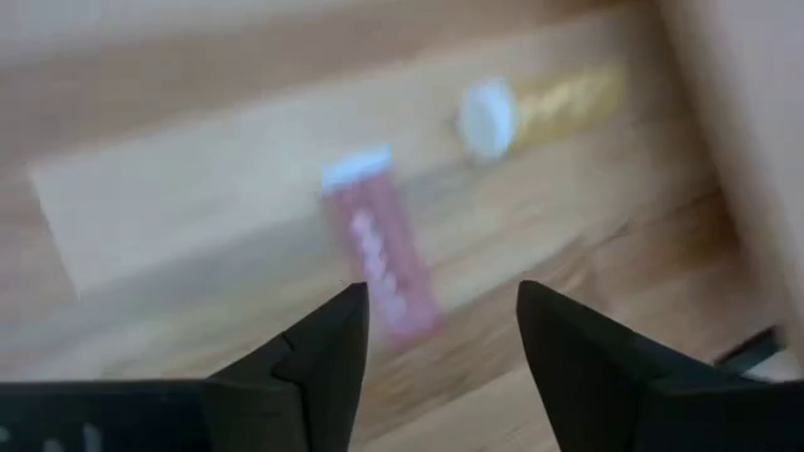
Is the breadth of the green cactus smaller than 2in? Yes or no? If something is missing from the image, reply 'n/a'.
n/a
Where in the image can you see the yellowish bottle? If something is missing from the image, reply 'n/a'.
(538, 106)
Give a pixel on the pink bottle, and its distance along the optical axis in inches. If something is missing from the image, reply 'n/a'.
(378, 239), 6.1in
